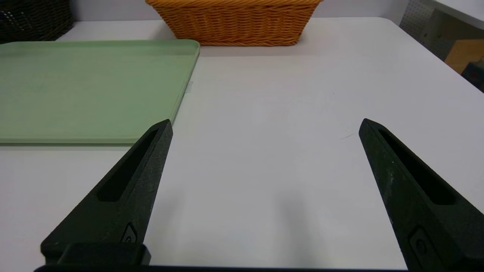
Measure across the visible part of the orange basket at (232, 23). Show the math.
Physical span ≈ 24.0 cm
Edges: (166, 23), (306, 23)
Span in the image = 306 − 166 = 140 px
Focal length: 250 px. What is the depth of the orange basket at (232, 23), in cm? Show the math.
Distance = focal length × physical span / span in the image = 250 × 24.0 / 140 = 42.9 cm
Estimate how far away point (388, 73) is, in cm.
36.7
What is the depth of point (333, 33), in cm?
48.6
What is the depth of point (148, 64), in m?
0.40
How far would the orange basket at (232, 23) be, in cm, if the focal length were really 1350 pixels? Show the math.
Distance = focal length × physical span / span in the image = 1350 × 24.0 / 140 = 231.4 cm
